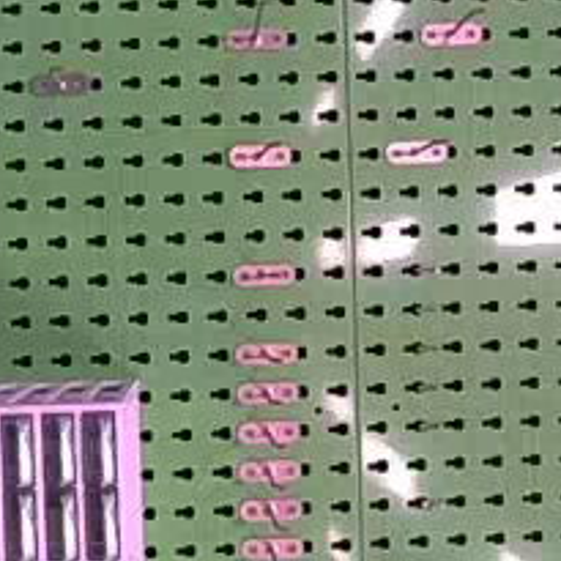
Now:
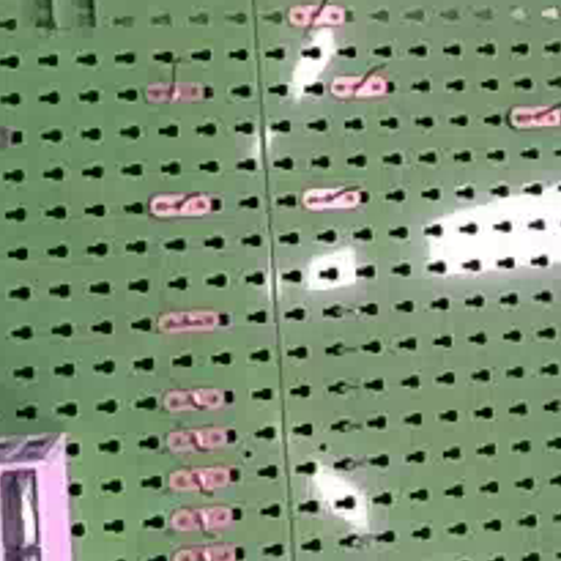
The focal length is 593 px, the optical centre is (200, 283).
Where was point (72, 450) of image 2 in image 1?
[144, 397]
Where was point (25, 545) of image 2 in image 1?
[104, 484]
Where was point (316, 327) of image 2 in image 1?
[394, 285]
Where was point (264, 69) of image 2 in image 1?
[350, 15]
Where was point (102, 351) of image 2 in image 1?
[176, 302]
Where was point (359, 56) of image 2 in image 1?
[454, 0]
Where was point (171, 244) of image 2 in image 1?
[248, 196]
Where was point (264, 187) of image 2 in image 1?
[346, 139]
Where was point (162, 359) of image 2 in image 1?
[236, 312]
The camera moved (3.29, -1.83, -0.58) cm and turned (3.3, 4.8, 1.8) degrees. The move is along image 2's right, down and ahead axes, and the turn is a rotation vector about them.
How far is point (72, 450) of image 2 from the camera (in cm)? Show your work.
Match in image 1: (144, 397)
Lens distortion: small
Corrected for the turn = (144, 397) rotated by (-3.3, -4.8, -1.8) degrees = (97, 437)
Parallax in x = 97 - 72 = 25 px
Pixels from centre = 97 - 200 = -103 px
Depth = (focal length · move right - pixels from centre · move ahead) / parallax = (593 · 3.29 - (-103) · (-0.58)) / 25 = (1950.97 - 59.74) / 25 = 1891.23 / 25 = 75.6 cm
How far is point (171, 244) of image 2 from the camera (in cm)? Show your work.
Match in image 1: (248, 196)
Lens distortion: small
Corrected for the turn = (248, 196) rotated by (-3.3, -4.8, -1.8) degrees = (196, 230)
Parallax in x = 196 - 171 = 25 px
Pixels from centre = 196 - 200 = -4 px
Depth = (focal length · move right - pixels from centre · move ahead) / parallax = (593 · 3.29 - (-4) · (-0.58)) / 25 = (1950.97 - 2.32) / 25 = 1948.65 / 25 = 77.9 cm
